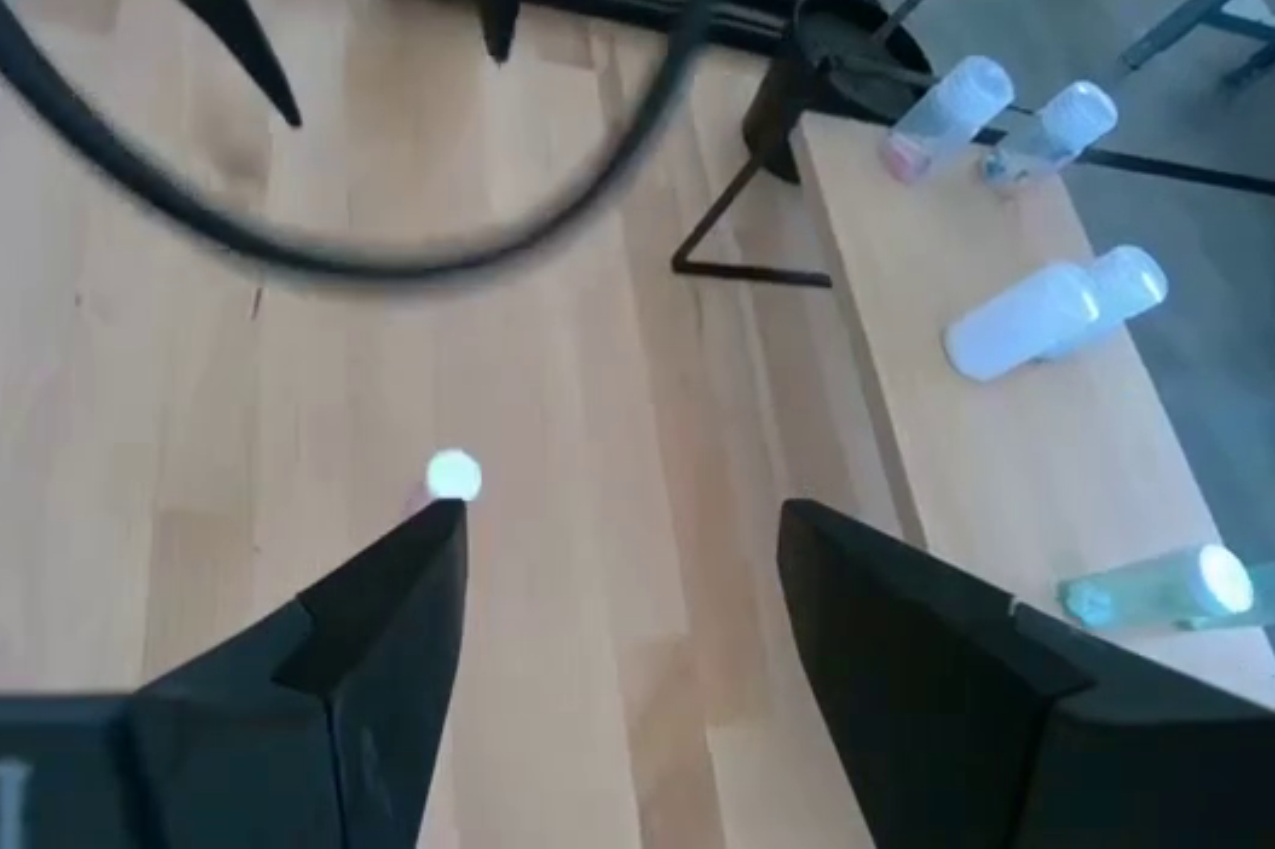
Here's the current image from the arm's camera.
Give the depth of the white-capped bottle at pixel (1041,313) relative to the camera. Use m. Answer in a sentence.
The estimated depth of the white-capped bottle at pixel (1041,313) from the camera is 0.351 m.
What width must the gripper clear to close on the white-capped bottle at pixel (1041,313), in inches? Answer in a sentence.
The physical width of the white-capped bottle at pixel (1041,313) comes out to 1.3 in.
